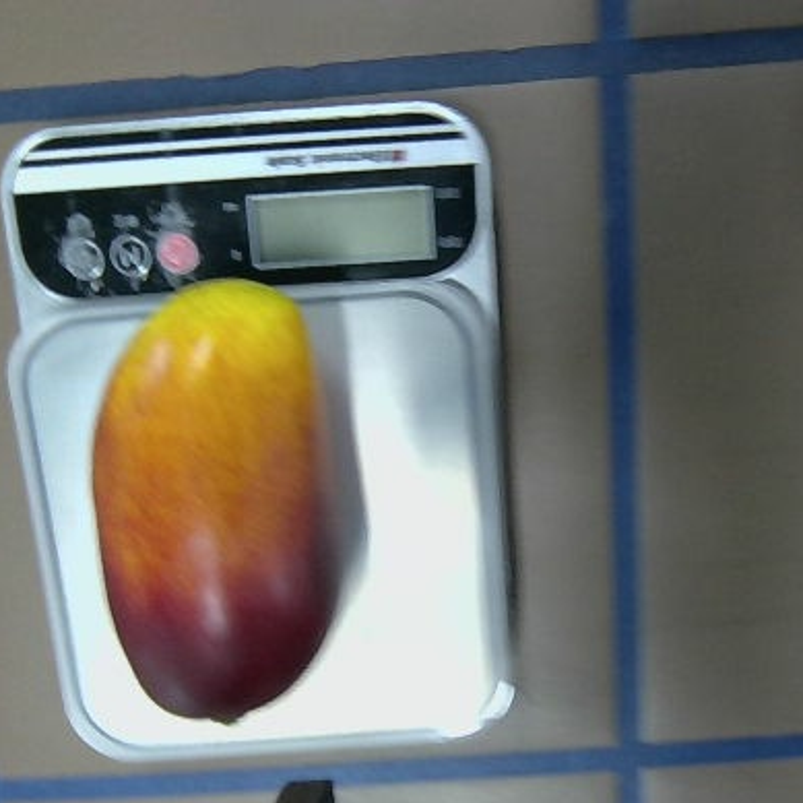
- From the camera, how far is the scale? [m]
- 0.288 m.
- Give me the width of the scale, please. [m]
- 0.153 m.
